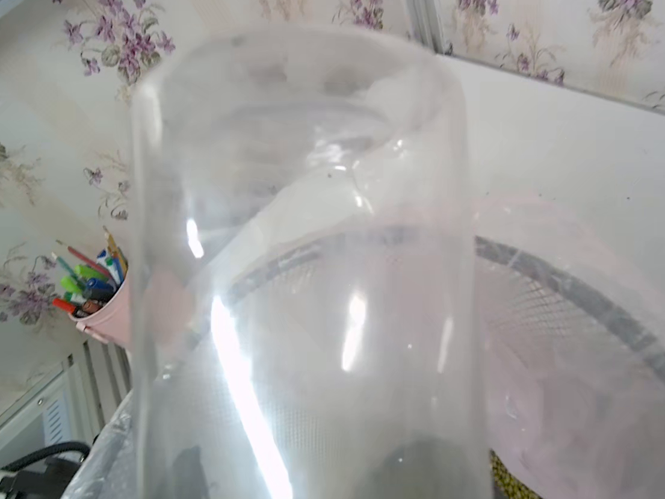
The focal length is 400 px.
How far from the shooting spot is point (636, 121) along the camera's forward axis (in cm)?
49.6

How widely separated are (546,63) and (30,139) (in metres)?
0.72

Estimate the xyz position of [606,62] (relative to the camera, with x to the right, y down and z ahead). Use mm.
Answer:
(362, -231, 535)

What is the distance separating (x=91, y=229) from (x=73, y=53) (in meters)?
0.22

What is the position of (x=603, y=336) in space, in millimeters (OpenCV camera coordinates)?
(88, 26, 132)

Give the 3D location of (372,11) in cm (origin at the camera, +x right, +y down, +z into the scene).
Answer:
(6.7, -37.4, 68.2)

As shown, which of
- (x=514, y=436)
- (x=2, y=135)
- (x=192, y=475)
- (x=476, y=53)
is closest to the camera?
(x=192, y=475)

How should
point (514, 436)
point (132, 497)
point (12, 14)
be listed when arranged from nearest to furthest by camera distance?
point (132, 497), point (514, 436), point (12, 14)

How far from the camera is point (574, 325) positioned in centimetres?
14.2

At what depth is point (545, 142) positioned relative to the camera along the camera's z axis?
530mm

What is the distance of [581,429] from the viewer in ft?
0.54

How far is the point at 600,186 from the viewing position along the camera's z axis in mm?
466

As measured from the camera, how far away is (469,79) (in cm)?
66.4

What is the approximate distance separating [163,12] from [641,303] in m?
0.58

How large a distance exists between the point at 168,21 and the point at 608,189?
0.57 meters

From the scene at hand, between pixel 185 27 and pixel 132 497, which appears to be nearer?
pixel 132 497

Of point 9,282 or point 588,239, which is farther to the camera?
point 9,282

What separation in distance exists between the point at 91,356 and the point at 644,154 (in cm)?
79.6

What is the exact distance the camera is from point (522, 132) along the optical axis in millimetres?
556

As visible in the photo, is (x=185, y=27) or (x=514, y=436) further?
(x=185, y=27)

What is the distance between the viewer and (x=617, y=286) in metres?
0.13

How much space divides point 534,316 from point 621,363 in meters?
0.03

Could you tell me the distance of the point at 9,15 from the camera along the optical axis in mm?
438
